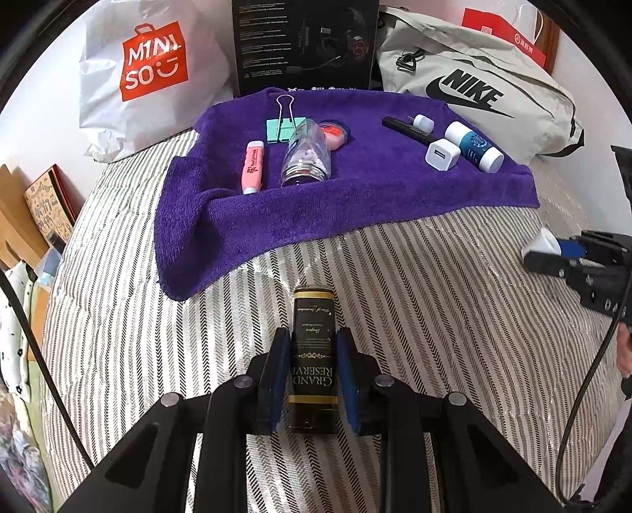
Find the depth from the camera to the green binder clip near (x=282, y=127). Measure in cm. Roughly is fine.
Estimated at 22 cm.
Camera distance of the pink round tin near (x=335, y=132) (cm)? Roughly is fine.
The depth is 20 cm.
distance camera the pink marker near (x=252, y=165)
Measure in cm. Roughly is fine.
18 cm or so.
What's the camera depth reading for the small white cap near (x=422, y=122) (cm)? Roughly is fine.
Around 24 cm.
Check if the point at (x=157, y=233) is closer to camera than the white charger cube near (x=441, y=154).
Yes.
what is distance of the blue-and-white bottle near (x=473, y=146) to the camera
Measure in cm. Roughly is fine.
The depth is 21 cm.
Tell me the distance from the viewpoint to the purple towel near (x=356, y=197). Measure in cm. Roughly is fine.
Looks like 14 cm.
